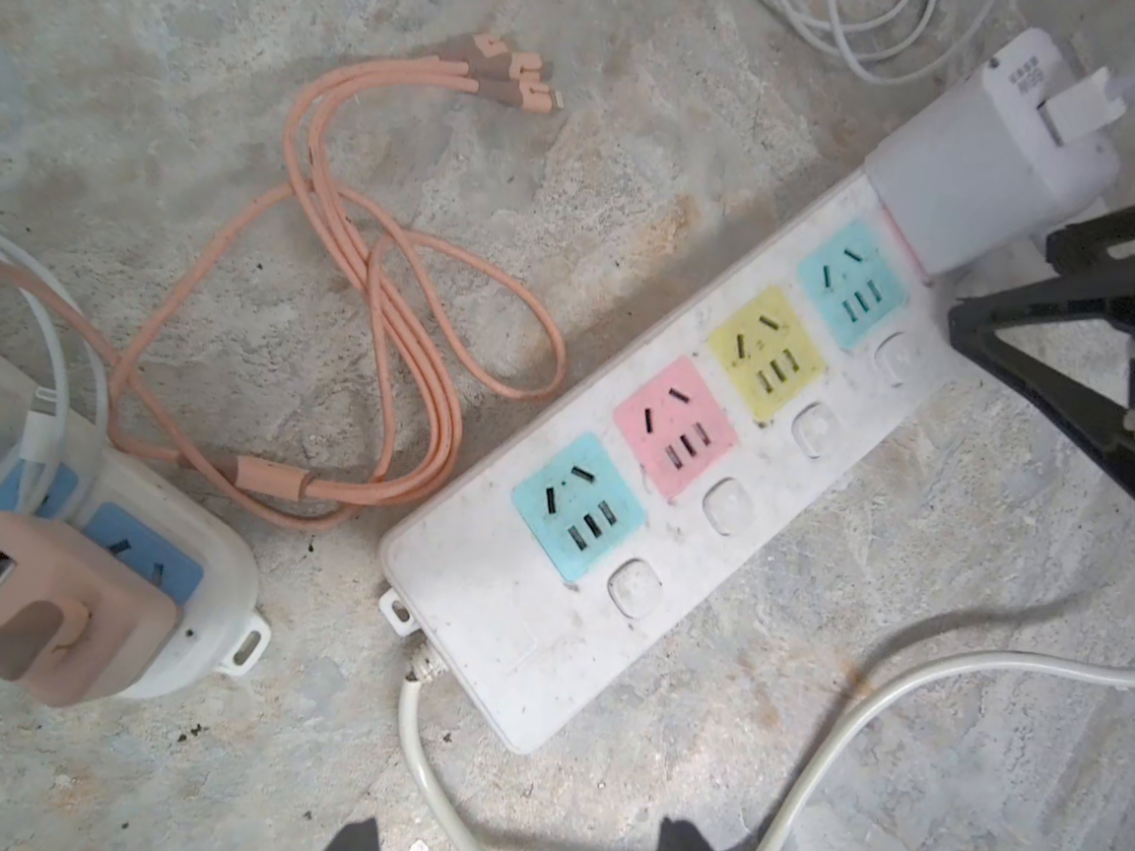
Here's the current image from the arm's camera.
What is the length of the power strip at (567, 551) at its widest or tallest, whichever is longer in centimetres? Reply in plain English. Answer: The longest measurement of the power strip at (567, 551) is around 23.2 cm.
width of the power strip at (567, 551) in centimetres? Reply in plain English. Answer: Side to side, the width of the power strip at (567, 551) is about 7.9 cm.
